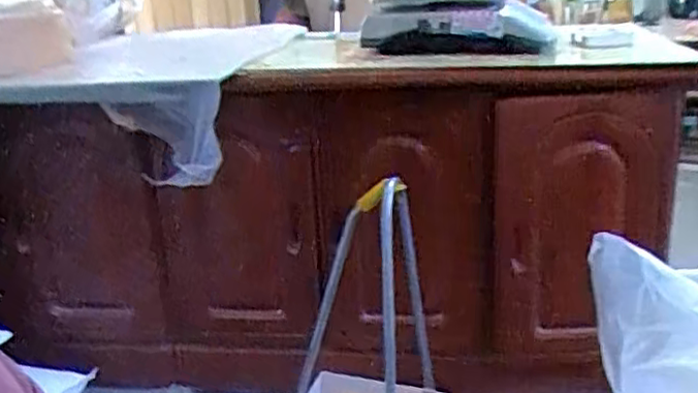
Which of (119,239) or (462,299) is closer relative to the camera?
(119,239)

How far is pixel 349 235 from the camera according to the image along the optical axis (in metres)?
1.260

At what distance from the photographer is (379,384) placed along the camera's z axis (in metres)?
1.389

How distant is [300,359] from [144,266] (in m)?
0.355

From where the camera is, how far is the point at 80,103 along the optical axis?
1141 millimetres

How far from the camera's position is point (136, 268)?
1.301m

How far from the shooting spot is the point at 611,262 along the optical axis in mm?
829

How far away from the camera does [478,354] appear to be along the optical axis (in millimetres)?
1383

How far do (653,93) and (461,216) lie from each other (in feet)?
1.324

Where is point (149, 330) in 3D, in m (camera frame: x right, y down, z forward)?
(-0.406, 0.271, 1.421)

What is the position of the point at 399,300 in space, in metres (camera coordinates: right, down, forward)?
(0.093, 0.193, 1.302)

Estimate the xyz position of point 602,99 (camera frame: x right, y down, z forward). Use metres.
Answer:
(0.413, -0.157, 1.140)

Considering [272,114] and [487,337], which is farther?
[487,337]

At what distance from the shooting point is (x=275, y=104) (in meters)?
1.179

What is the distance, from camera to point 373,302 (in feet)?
4.320

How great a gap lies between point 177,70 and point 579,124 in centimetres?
82.8

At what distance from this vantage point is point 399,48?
1.315 metres

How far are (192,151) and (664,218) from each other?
904 mm

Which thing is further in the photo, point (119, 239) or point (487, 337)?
point (487, 337)

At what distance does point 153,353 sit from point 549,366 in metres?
0.796

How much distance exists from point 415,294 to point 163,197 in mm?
480
